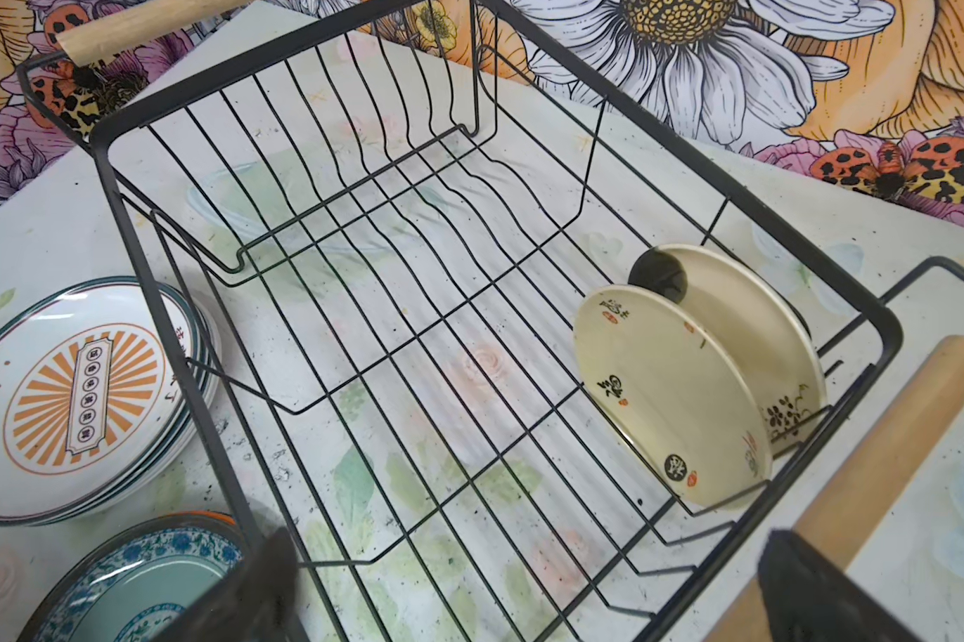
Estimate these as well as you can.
Prompt: For a straight-on approach to the wooden handle at pixel [123, 30], what lateral and vertical repositioning does the gripper need first, in centimetres? Round it.
Response: left 26, then up 9

Prompt: Give me the in-plane correction for aiming the gripper at the blue-patterned plate at pixel [146, 574]. Use centimetres. Round it.
Response: left 25, then down 21

Prompt: I need the approach-axis distance from the fingertips to the wooden handle at pixel [123, 30]. Use centimetres. Round it. Just the number.
Response: 28

Prompt: Check: the white plate at pixel [24, 454] lies to the left of the end effector? Write 1 for yes and 0 for no.
Response: 1

